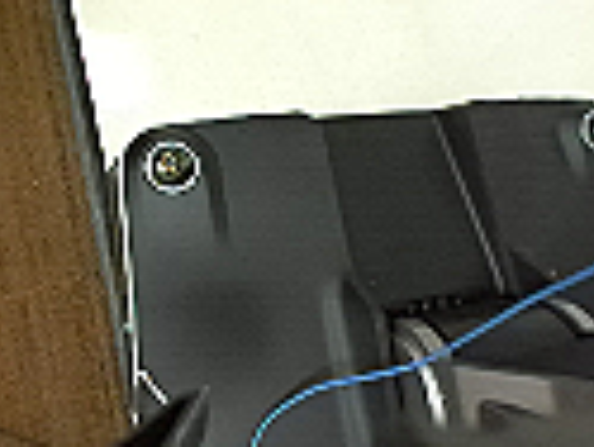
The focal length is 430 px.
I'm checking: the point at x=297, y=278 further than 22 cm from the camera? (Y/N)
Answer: Y
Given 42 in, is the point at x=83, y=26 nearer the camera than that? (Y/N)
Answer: Y
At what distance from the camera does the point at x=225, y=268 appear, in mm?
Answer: Somewhere near 423 mm.
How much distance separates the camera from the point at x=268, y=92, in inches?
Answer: The point at x=268, y=92 sits about 31 in away.
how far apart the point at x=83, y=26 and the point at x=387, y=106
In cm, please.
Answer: Best guess: 56 cm.
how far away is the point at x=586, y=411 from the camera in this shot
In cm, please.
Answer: Roughly 26 cm from the viewpoint.
